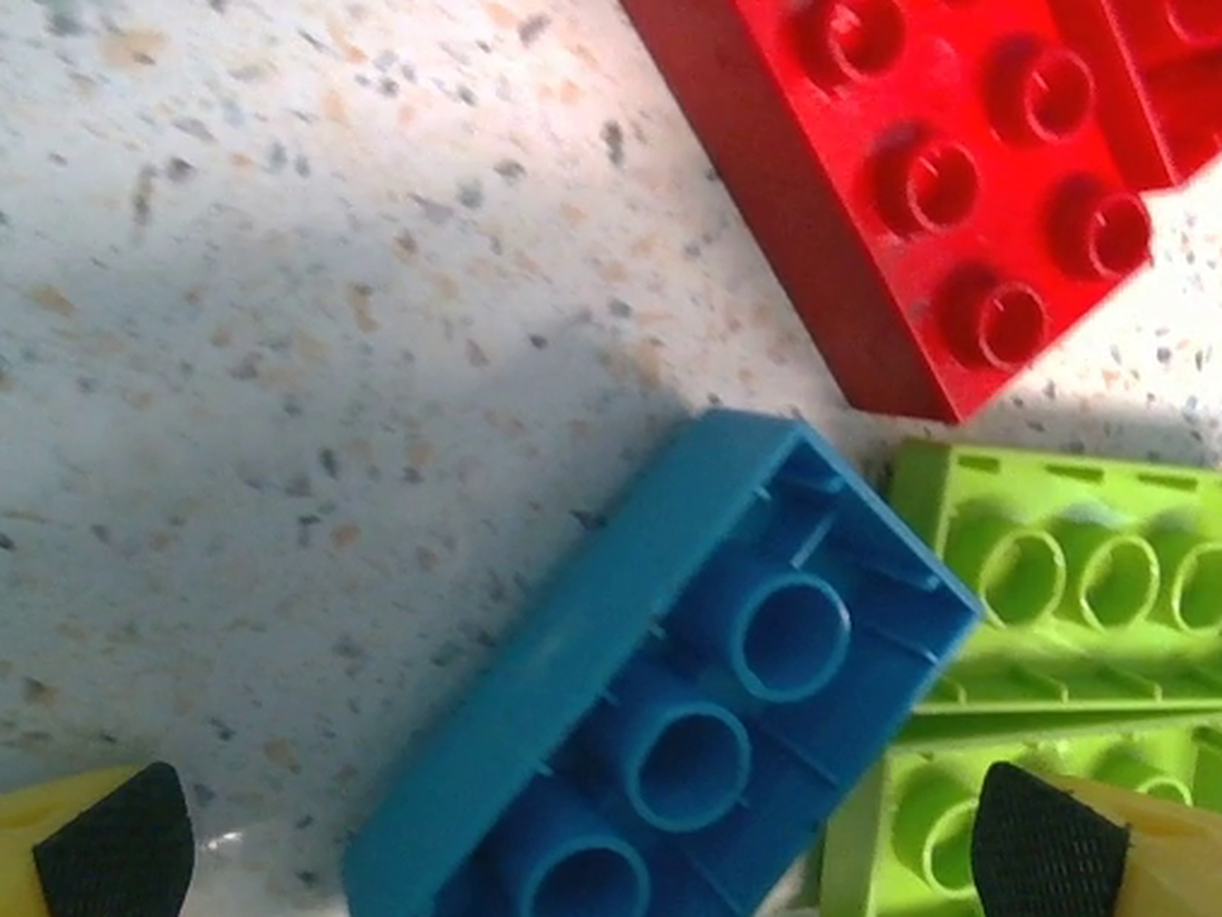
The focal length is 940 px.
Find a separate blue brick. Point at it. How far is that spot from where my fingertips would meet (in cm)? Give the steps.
Where the fingertips would meet: at (582, 819), depth ≈ 9.3 cm
Separate blue brick: at (573, 850), depth ≈ 8.8 cm
Ahead = object depth − fingertip depth = 8.8 − 9.3 = -0.5 cm
Right of the fingertips ≈ -0.1 cm
Down from the fingertips ≈ 0.1 cm
Total distance = √(ahead² + right² + down²) = √((-0.5)² + (-0.1)² + 0.1²) = 0.5 cm
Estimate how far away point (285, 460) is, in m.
0.096
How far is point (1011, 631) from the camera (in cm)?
12.0
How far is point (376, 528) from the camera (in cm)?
9.9
